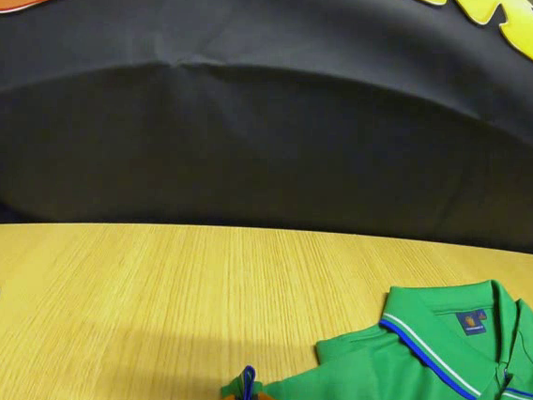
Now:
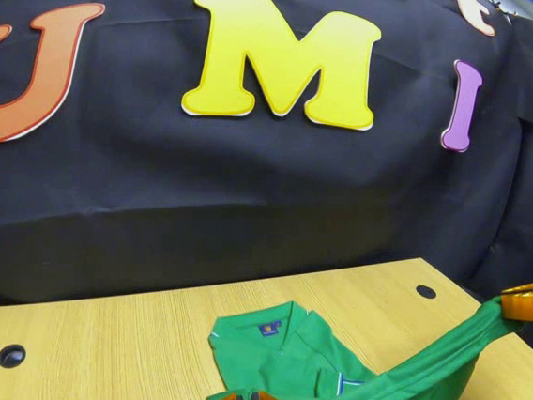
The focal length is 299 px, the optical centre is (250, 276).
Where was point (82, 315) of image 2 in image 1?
[125, 251]
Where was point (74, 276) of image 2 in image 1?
[129, 180]
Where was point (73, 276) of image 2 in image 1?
[127, 180]
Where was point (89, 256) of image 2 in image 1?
[164, 144]
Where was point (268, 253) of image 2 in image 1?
[456, 201]
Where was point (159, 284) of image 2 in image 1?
[281, 219]
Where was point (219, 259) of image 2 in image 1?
[390, 192]
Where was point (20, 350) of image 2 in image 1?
out of view
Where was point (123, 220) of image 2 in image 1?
[243, 82]
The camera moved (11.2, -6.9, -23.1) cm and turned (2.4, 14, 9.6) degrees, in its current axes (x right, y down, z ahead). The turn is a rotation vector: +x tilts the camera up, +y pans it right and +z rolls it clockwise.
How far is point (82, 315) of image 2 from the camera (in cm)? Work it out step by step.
Same point in image 1: (125, 251)
Lens distortion: too large to triangulate
Depth ≈ 45.7 cm
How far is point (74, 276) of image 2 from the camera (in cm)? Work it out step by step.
Same point in image 1: (129, 180)
Lens distortion: too large to triangulate
Depth ≈ 45.5 cm
